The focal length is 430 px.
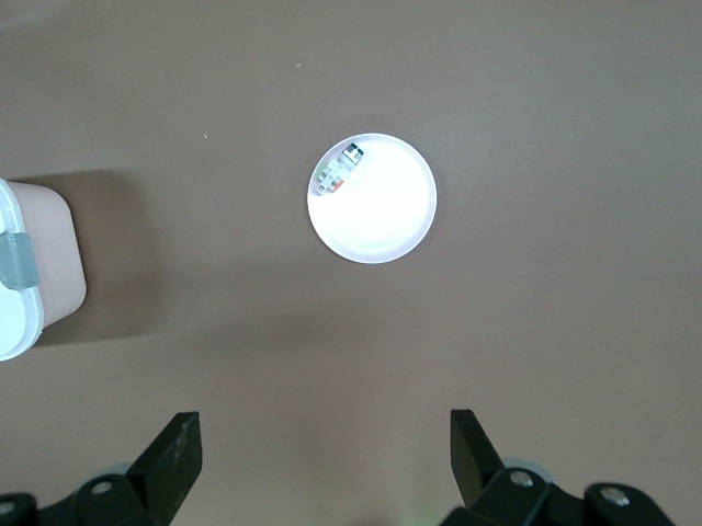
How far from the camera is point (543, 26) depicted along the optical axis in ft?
1.911

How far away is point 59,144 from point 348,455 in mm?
651

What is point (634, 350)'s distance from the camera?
0.651 m

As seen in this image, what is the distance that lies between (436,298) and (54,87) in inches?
25.12

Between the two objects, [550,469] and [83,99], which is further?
[550,469]

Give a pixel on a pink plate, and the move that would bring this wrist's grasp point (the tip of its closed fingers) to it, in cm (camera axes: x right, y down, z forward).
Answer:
[384,219], offset (5.6, -12.6, 45.7)

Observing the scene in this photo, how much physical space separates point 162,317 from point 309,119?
0.376 metres

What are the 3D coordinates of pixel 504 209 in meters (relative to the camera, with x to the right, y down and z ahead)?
(0.221, -0.081, 0.622)

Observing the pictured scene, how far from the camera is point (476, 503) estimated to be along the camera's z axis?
9.5 cm

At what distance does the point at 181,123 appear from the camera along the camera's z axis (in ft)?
2.009

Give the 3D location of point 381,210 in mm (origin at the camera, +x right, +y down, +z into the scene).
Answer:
(40, -78, 620)

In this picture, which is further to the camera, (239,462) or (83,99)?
(239,462)

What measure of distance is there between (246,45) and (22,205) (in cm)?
35.4

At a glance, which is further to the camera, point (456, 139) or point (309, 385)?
point (309, 385)

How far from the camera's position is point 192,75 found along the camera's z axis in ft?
1.973

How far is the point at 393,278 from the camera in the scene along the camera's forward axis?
64.1cm

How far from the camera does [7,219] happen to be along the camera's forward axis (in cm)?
48.4

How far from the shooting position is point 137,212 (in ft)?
2.078
